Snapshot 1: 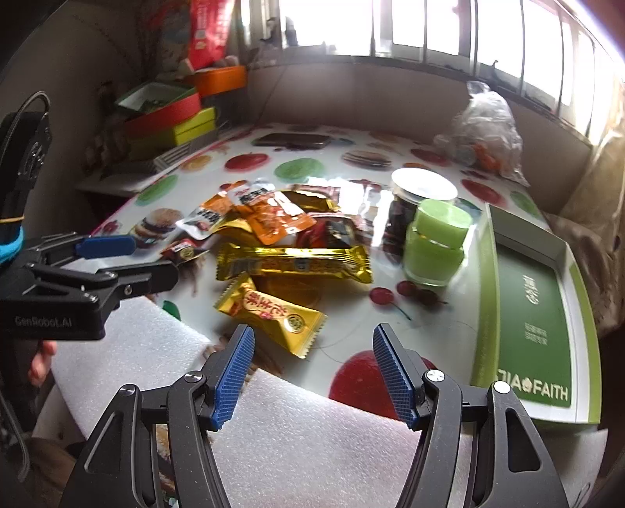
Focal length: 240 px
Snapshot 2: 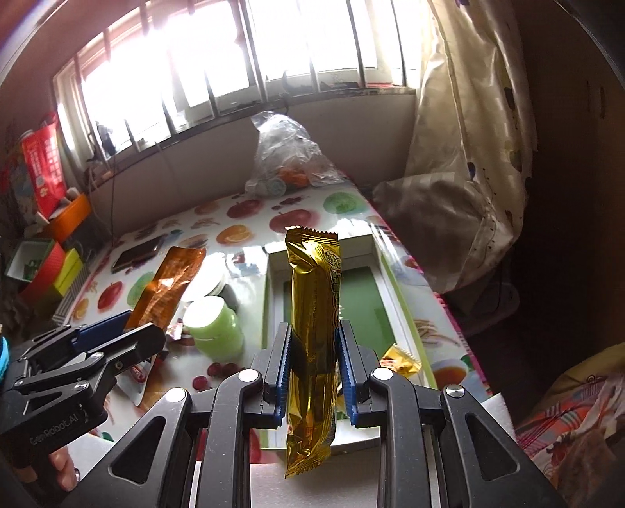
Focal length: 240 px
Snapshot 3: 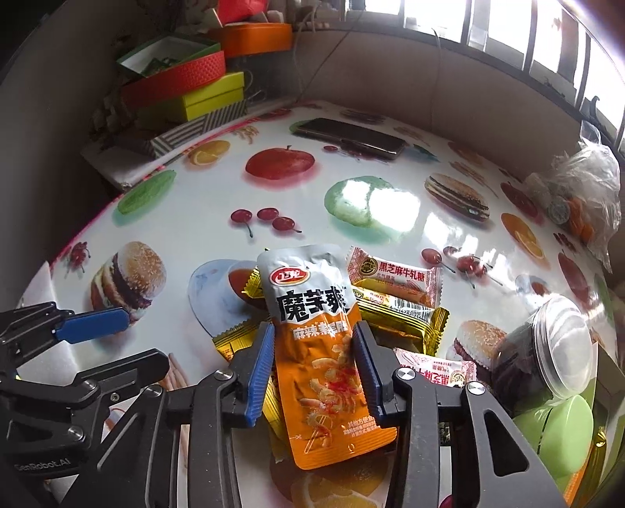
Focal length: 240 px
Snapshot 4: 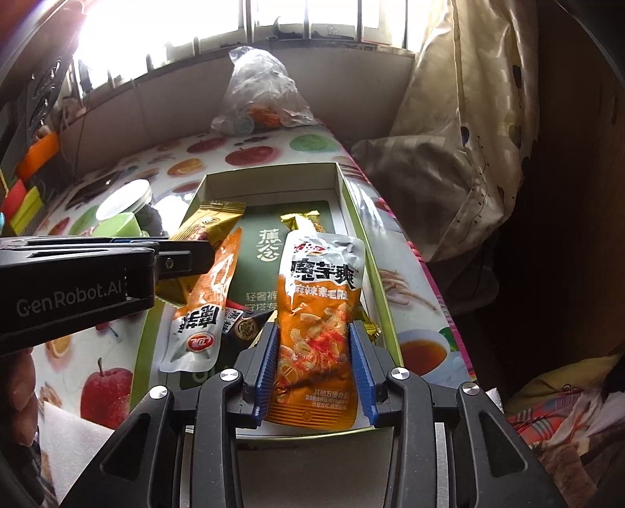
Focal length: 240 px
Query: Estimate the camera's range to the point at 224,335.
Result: Approx. 133 millimetres.
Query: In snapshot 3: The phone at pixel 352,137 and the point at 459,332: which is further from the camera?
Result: The phone at pixel 352,137.
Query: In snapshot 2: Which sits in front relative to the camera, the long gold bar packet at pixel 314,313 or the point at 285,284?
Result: The long gold bar packet at pixel 314,313.
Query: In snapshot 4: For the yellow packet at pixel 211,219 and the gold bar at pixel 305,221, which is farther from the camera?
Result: The gold bar.
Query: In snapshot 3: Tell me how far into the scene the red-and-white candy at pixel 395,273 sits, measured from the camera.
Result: Approx. 156 millimetres.
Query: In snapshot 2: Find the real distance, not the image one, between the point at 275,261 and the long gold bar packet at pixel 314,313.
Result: Approx. 228 millimetres.
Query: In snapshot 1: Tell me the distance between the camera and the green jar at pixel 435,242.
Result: Approx. 167 millimetres.
